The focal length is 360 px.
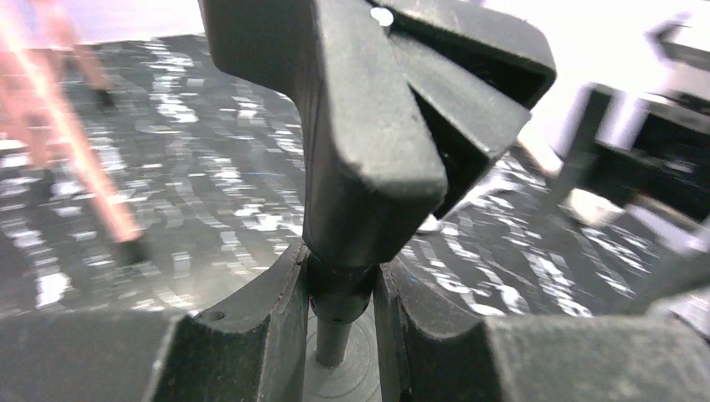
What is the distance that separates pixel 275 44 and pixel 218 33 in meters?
0.018

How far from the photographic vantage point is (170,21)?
56.0 cm

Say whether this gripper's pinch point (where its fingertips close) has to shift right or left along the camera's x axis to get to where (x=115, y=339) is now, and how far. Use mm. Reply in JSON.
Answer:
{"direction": "left", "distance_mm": 18}

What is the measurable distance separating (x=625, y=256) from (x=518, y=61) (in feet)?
1.875

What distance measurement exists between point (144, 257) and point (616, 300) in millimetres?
556

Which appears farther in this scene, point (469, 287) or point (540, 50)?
point (469, 287)

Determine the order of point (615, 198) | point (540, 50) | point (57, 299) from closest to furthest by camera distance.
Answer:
point (540, 50) → point (615, 198) → point (57, 299)

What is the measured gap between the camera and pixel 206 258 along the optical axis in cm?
35.3

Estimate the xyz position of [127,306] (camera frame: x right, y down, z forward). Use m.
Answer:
(-0.189, 0.088, 0.307)

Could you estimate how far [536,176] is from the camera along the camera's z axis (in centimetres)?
58.6

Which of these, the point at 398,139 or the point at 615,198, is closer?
the point at 398,139

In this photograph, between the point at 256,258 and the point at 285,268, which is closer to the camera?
the point at 285,268

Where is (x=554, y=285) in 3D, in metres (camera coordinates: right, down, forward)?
(0.258, 0.101, 0.449)

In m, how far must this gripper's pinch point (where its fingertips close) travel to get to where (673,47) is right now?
0.234

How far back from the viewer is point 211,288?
33.6 centimetres

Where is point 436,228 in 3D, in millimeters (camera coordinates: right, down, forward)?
(110, 30, 452)

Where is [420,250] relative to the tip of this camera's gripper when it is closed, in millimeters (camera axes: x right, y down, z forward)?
(88, 37, 279)

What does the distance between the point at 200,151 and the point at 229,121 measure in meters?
0.070

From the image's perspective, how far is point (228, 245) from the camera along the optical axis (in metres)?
0.368

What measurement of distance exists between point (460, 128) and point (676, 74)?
25.1 cm

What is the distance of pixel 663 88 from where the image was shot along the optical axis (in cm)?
24.0

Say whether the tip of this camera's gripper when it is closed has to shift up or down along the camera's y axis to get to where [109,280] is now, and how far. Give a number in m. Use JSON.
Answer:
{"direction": "down", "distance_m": 0.050}

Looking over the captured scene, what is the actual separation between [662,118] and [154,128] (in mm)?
491

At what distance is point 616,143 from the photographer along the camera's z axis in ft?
0.851

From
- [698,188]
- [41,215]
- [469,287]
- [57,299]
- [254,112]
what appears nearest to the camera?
[698,188]

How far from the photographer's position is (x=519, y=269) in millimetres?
451

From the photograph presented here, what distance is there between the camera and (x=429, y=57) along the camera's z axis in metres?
0.086
